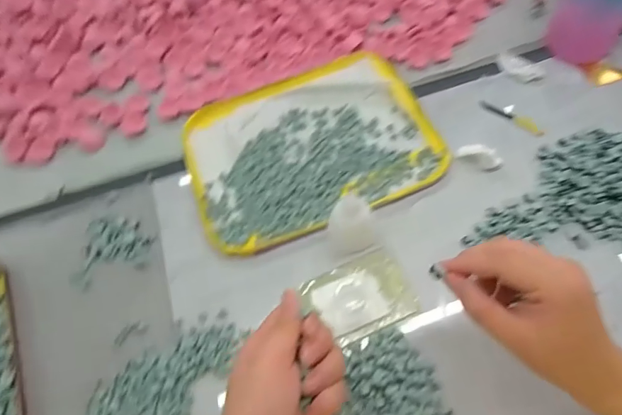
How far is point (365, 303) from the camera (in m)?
0.386
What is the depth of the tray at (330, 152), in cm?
48.4
